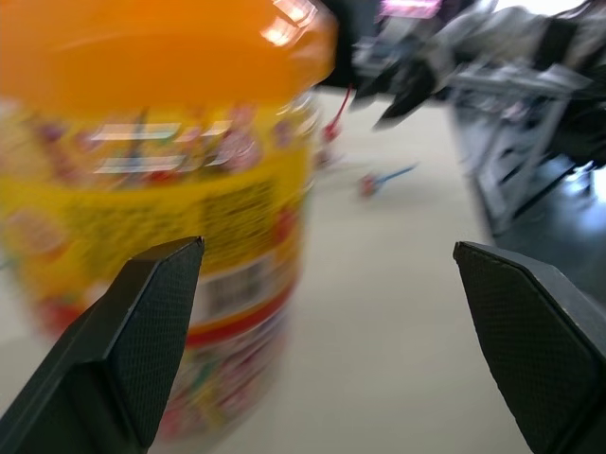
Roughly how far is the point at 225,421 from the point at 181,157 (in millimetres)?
166

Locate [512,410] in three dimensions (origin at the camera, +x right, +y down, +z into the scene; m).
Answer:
(0.042, 0.037, 0.075)

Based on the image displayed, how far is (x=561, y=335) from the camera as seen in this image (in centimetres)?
6.2

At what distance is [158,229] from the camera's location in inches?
4.43

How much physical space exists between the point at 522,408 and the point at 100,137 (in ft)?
0.38

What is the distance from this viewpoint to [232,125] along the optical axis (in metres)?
0.11

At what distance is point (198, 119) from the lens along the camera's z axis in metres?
0.10

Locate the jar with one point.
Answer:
[160,236]

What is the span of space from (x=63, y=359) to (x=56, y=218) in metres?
0.07

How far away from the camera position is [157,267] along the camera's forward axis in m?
0.07

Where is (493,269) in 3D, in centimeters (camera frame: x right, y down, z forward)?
(4.2, 0.9, 8.3)

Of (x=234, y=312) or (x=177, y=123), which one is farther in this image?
(x=234, y=312)

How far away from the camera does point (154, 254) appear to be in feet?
0.27

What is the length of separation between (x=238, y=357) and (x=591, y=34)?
487 mm

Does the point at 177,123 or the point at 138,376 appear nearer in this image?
the point at 138,376

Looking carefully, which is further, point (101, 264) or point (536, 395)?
point (101, 264)

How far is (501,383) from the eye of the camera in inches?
3.09

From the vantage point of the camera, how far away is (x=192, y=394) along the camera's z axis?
17.8 centimetres
